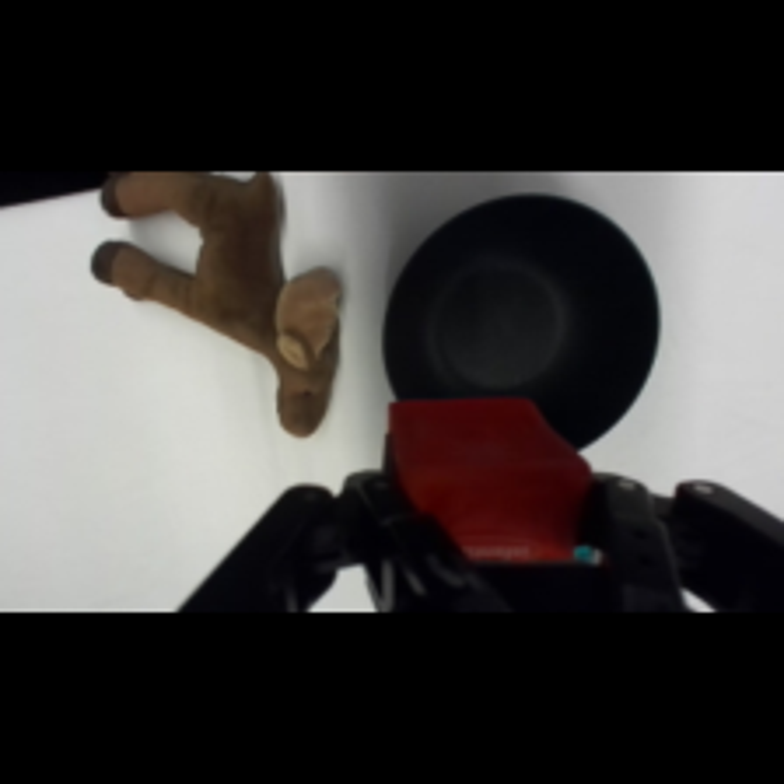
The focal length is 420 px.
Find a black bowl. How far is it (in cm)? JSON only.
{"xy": [544, 299], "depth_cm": 32.4}
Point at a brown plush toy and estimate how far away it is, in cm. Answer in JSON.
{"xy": [239, 288], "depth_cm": 30.1}
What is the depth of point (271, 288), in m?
0.312
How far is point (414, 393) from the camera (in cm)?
31.0
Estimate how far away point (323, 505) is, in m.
0.107
